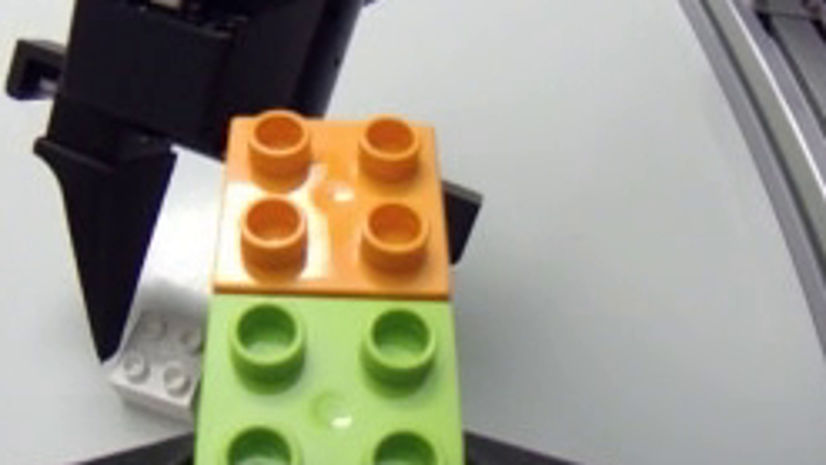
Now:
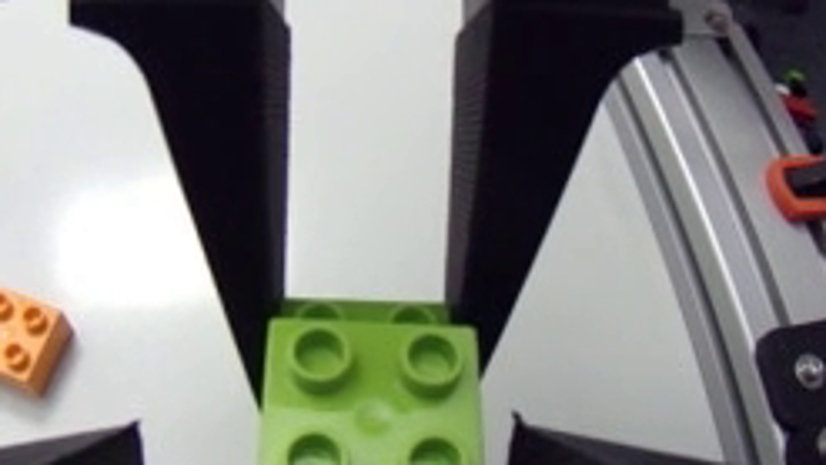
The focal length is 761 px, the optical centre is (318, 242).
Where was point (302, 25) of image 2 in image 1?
out of view
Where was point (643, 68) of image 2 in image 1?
[751, 37]
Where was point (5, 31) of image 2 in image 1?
out of view
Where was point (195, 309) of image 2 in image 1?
hidden
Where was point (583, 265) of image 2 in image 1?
[702, 203]
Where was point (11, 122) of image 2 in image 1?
hidden
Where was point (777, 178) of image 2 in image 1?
out of view
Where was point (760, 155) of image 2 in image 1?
out of view
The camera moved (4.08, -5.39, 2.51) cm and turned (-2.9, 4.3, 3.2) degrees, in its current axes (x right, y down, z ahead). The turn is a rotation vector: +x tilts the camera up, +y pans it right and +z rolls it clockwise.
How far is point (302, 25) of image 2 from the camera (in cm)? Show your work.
In image 1: out of view, so can't triangulate
Depth: about 37.4 cm
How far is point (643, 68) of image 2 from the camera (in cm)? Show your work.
In image 1: (751, 37)
Lens distortion: too large to triangulate
Depth: about 31.6 cm
